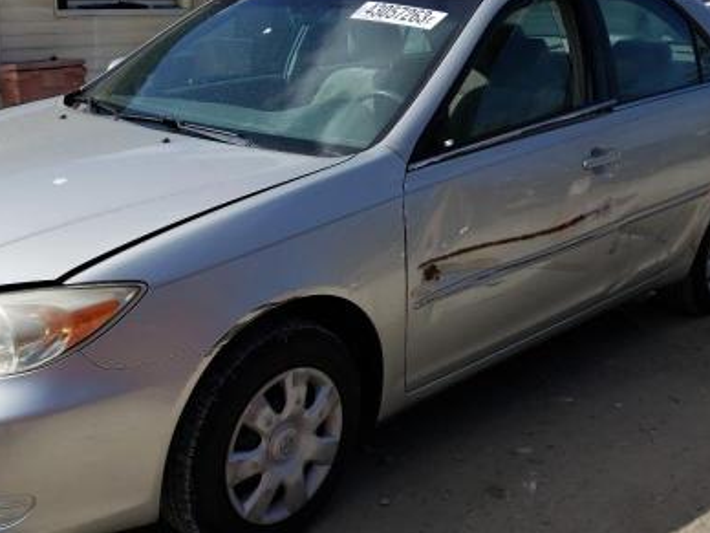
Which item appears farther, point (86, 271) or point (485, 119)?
point (485, 119)

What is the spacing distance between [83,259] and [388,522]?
137cm

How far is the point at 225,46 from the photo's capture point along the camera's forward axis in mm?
3899

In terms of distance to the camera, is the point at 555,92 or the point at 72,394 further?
the point at 555,92

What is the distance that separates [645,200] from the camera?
4.15 meters

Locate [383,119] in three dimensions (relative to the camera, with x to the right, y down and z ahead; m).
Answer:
(0.09, -0.46, 3.20)

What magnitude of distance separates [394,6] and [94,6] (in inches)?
251

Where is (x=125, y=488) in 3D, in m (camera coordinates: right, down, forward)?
(-0.58, 0.56, 2.48)

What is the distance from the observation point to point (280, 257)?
8.90 feet

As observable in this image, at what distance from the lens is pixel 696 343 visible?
15.8 ft

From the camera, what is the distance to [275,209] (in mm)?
2750

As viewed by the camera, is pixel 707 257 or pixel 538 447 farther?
pixel 707 257

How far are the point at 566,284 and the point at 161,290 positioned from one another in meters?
1.87

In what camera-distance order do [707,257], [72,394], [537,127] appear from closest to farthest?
1. [72,394]
2. [537,127]
3. [707,257]

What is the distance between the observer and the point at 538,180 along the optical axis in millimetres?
3530

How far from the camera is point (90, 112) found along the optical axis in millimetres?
3764

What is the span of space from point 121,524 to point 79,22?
738 centimetres

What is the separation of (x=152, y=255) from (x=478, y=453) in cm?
169

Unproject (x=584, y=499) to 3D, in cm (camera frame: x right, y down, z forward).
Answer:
(77, 78, 339)

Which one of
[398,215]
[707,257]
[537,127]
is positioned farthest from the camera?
[707,257]

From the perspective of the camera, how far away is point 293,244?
9.02ft

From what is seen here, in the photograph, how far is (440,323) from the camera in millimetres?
3252

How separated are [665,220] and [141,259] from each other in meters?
2.64
